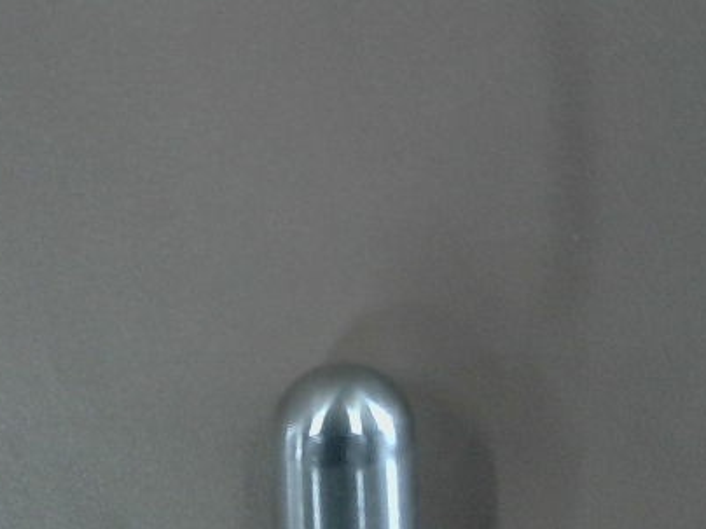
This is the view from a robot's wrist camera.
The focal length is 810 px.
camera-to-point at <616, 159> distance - 5.7 in
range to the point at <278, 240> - 6.0 in
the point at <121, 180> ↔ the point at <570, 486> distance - 4.1 in
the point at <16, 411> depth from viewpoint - 6.6 in
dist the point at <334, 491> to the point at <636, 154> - 3.2 in
